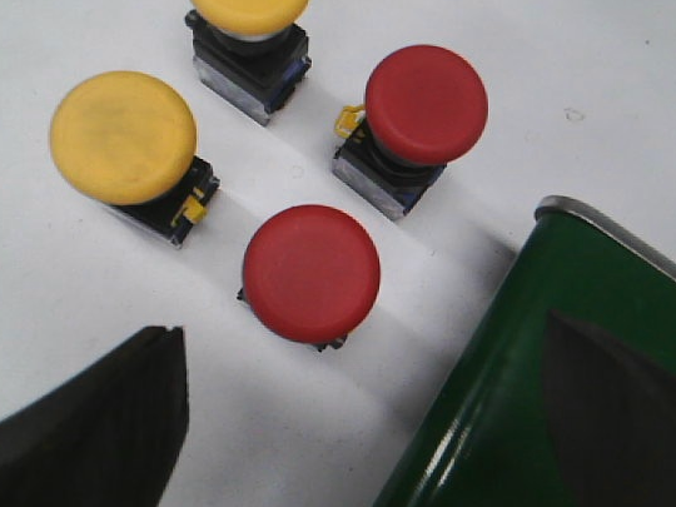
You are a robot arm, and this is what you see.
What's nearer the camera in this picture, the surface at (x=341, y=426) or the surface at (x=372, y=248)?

The surface at (x=372, y=248).

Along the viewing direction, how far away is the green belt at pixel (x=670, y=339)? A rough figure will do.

182 mm.

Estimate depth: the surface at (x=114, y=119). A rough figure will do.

170 mm.

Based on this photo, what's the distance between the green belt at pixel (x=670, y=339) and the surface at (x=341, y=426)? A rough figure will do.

118 mm.

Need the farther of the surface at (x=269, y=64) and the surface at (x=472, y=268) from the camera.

The surface at (x=472, y=268).

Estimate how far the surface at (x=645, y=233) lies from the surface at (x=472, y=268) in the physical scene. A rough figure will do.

81 mm.

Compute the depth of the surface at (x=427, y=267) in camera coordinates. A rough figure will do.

250 mm.

